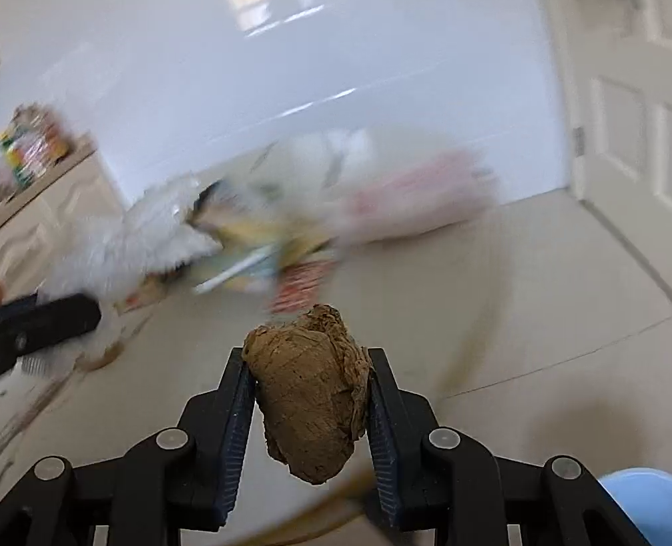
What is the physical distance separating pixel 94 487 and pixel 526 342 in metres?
1.045

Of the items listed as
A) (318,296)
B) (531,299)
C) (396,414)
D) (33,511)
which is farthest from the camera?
(531,299)

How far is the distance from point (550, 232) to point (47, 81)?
6.074 ft

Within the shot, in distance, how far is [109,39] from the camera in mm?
1068

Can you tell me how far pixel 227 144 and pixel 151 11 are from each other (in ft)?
1.757

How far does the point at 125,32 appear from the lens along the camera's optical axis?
1060 millimetres

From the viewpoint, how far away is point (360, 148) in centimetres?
42.8

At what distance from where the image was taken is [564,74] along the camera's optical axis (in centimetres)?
110.0

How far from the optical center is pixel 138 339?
26.1 cm

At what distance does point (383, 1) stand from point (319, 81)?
1.080 ft

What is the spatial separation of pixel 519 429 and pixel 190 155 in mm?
1279

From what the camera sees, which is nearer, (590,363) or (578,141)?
(590,363)

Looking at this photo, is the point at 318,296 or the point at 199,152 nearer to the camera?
the point at 318,296

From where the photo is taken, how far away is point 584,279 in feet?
3.390

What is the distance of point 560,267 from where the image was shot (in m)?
1.105

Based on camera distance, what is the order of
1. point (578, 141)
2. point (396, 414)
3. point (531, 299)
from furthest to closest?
point (578, 141) → point (531, 299) → point (396, 414)

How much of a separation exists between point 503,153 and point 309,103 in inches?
27.08

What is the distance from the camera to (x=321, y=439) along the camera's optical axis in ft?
0.334

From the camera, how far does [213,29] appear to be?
108.5cm

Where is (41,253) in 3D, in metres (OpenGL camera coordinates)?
(-0.847, 0.050, -0.974)

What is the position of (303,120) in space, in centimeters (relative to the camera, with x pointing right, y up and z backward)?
(-10.1, 49.1, -126.6)

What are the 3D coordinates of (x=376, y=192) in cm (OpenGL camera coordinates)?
(2.5, 4.9, -24.9)

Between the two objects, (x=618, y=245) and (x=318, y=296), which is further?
(x=618, y=245)
